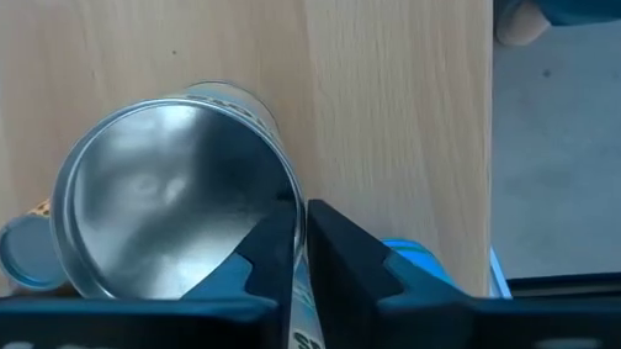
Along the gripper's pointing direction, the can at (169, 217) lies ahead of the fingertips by 0.014 metres.
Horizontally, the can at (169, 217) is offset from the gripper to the left.
